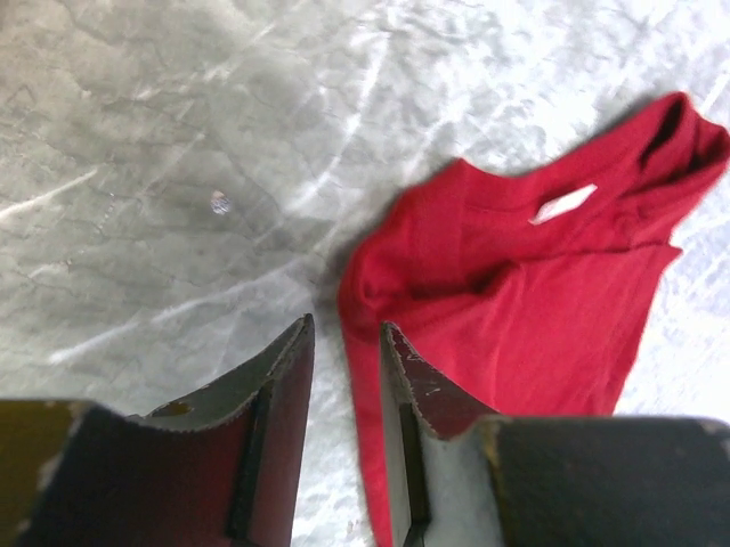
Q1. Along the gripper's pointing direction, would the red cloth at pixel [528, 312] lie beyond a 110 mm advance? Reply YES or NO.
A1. NO

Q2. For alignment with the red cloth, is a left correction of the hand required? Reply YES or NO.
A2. NO

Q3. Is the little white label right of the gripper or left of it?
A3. right

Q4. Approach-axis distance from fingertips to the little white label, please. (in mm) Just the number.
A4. 86

